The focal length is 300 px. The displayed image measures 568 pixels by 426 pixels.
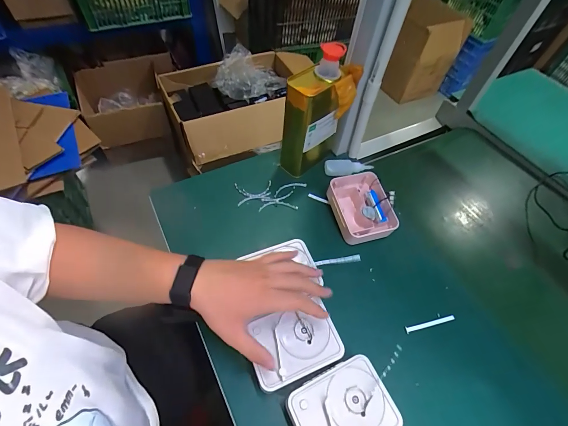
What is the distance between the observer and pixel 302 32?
1.56 meters

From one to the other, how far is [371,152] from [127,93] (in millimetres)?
1382

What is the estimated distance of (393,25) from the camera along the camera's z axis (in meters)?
0.46

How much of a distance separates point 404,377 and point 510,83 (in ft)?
3.30

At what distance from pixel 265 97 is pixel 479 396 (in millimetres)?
1355

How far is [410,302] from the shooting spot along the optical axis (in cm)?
50.3

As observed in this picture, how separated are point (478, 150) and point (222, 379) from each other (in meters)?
0.86

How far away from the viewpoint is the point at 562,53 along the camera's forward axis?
196.2cm

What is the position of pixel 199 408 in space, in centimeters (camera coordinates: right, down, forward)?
(-15.5, 35.7, 54.6)

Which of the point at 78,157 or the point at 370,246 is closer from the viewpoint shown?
the point at 370,246

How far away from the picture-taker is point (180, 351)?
57.1 cm

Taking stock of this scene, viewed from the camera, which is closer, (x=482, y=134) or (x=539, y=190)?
(x=539, y=190)

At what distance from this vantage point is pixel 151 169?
5.261ft

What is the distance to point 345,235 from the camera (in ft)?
1.78

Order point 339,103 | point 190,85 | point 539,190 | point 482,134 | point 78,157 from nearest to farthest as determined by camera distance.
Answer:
point 339,103 < point 539,190 < point 482,134 < point 78,157 < point 190,85

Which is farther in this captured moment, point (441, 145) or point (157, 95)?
point (157, 95)

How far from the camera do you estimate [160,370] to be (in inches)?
21.95

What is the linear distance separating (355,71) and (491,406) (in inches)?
21.71

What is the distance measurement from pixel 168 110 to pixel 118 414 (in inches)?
49.29

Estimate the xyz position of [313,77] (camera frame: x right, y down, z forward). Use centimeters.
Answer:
(5.3, -23.8, 52.7)

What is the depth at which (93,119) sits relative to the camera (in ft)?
4.51

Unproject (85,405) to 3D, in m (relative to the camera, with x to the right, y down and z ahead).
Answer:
(-0.207, 0.201, 0.312)

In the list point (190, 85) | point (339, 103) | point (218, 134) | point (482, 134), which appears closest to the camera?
point (339, 103)
